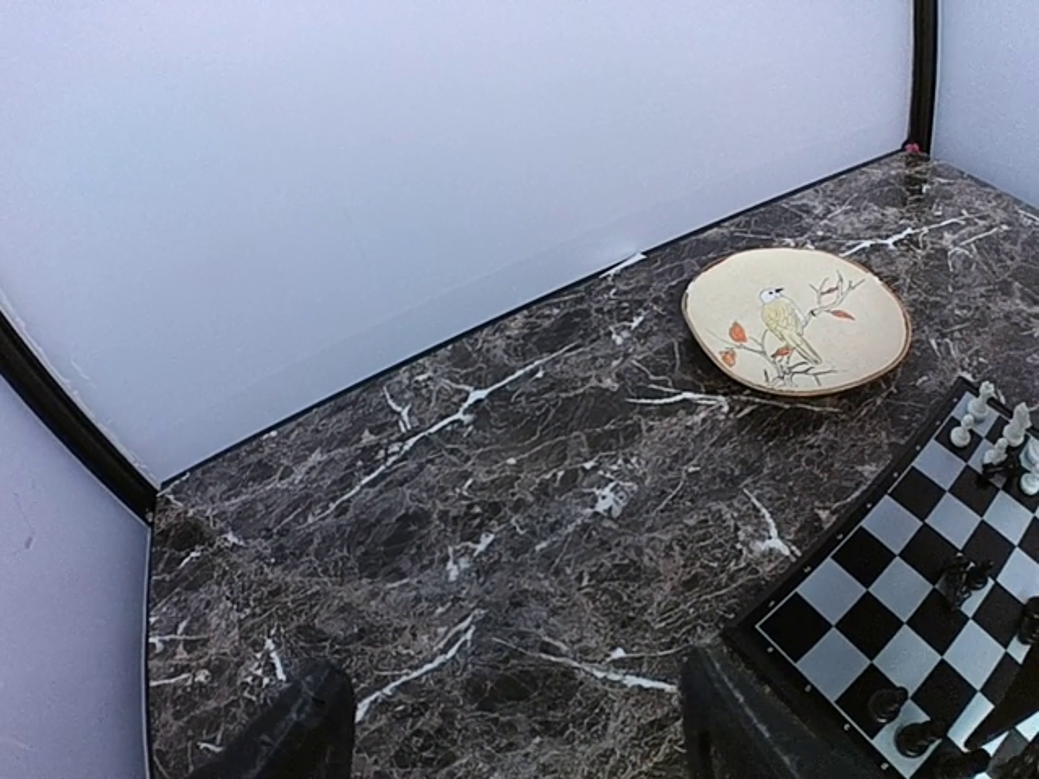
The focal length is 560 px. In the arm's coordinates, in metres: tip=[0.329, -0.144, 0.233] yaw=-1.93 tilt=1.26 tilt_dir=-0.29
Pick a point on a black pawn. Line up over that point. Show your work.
Black pawn: at (914, 739)
Spot straight below the gripper: below the image
Error right in the image ≈ 0.159 m
Error up in the image ≈ -0.010 m (measured in the arm's xy plane; from this camera angle, the point appears above the landing spot)
Image right, in the arm's axes = (cos(yaw), sin(yaw)) = (cos(-1.93), sin(-1.93)) = (-0.352, -0.936)
Image up, in the arm's axes = (-sin(yaw), cos(yaw)) = (0.936, -0.352)
Move = error right × image right + error up × image up = 0.159 × (-0.352, -0.936) + (-0.010) × (0.936, -0.352) = (-0.065, -0.145) m
Goal = tip + move = (0.329, -0.144) + (-0.065, -0.145) = (0.264, -0.289) m
Length of the move = √((-0.065)² + (-0.145)²) = 0.159 m
Lined up before moving (within 0.02 m)? 0.159 ≥ 0.02, so no
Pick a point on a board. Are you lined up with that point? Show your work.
Board: at (856, 624)
Spot straight below the gripper: below the image
Error right in the image ≈ 0.147 m
Error up in the image ≈ 0.066 m
Image right, in the arm's axes = (cos(yaw), sin(yaw)) = (cos(-1.93), sin(-1.93)) = (-0.352, -0.936)
Image up, in the arm's axes = (-sin(yaw), cos(yaw)) = (0.936, -0.352)
Move = error right × image right + error up × image up = 0.147 × (-0.352, -0.936) + 0.066 × (0.936, -0.352) = (0.010, -0.161) m
Goal = tip + move = (0.329, -0.144) + (0.010, -0.161) = (0.339, -0.305) m
Length of the move = √(0.010² + (-0.161)²) = 0.161 m
Lined up (within 0.02 m)? 0.161 ≥ 0.02, so no
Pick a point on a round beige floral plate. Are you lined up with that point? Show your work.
Round beige floral plate: at (791, 320)
Spot straight below the gripper: below the image
Error right in the image ≈ 0.201 m
Error up in the image ≈ 0.333 m
Image right, in the arm's axes = (cos(yaw), sin(yaw)) = (cos(-1.93), sin(-1.93)) = (-0.352, -0.936)
Image up, in the arm's axes = (-sin(yaw), cos(yaw)) = (0.936, -0.352)
Move = error right × image right + error up × image up = 0.201 × (-0.352, -0.936) + 0.333 × (0.936, -0.352) = (0.241, -0.305) m
Goal = tip + move = (0.329, -0.144) + (0.241, -0.305) = (0.570, -0.449) m
Length of the move = √(0.241² + (-0.305)²) = 0.389 m
Lined up (within 0.02 m)? 0.389 ≥ 0.02, so no
